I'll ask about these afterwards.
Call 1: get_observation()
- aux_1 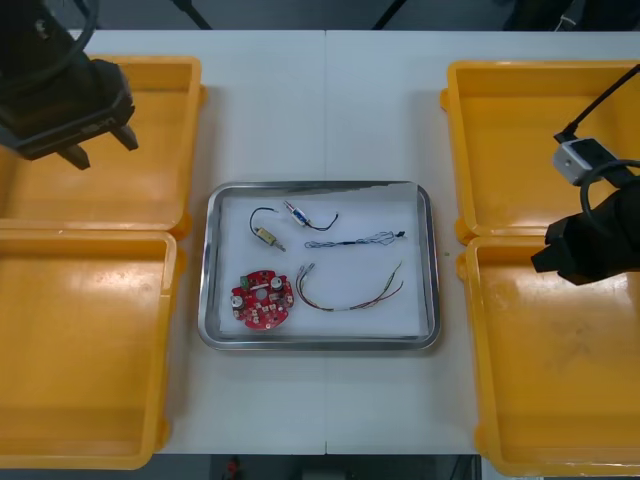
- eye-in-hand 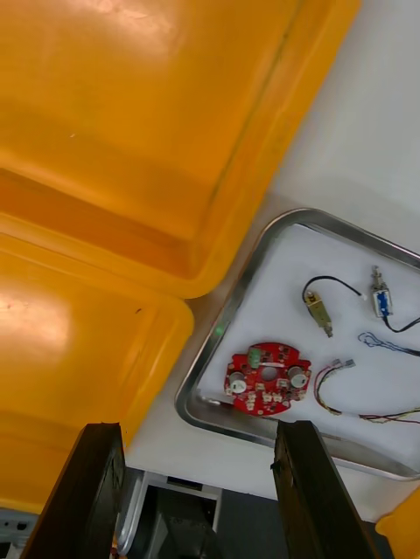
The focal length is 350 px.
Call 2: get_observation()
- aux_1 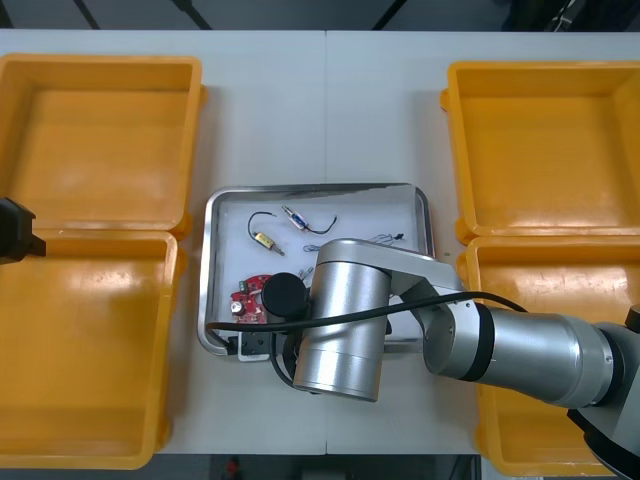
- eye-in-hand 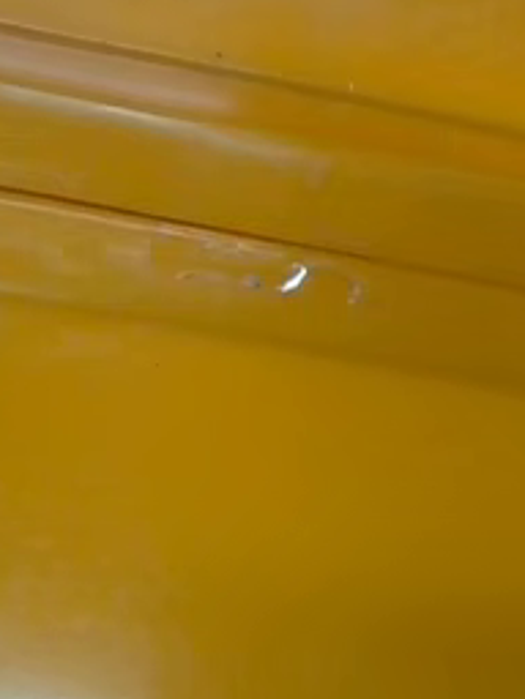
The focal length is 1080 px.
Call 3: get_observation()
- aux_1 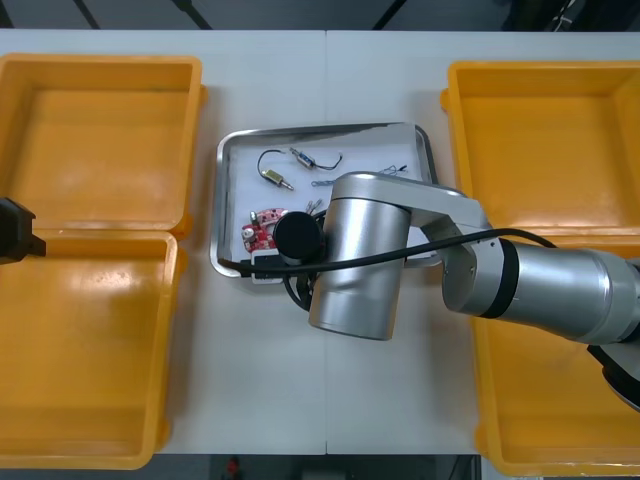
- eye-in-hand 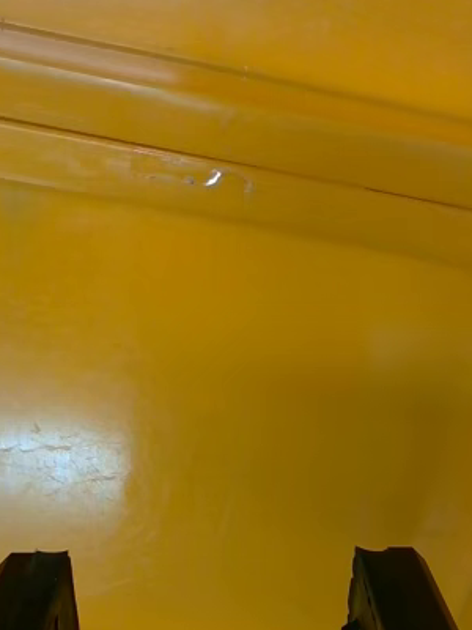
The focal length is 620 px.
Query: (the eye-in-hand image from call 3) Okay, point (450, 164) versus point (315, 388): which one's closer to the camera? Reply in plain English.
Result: Point (450, 164) is closer to the camera.
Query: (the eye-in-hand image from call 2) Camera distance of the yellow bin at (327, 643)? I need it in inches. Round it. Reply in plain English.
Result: Roughly 10in from the viewpoint.
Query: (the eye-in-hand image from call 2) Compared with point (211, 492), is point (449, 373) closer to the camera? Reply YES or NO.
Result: YES.
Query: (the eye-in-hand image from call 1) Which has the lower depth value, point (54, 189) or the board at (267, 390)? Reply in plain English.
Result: Should be point (54, 189).
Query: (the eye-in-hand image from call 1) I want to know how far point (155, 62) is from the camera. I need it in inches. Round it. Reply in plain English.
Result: Roughly 10in.
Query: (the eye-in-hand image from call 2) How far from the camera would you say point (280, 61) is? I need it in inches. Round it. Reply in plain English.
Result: 8in or so.
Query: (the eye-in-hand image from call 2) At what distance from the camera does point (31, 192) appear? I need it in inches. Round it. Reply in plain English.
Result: It's roughly 6in from the lens.
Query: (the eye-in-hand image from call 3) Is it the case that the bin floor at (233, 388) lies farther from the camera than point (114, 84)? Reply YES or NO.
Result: YES.
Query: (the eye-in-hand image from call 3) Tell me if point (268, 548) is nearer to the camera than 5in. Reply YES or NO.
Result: NO.
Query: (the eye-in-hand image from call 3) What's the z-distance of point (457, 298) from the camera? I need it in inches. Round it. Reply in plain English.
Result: Maybe 9in.
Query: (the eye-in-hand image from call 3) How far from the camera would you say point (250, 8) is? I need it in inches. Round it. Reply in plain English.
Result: That's 8in.
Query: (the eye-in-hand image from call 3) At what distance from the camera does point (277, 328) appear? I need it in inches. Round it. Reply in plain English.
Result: Close to 10in.
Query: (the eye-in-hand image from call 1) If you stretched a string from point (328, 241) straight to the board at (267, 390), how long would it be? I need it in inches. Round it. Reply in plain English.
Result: About 7in.
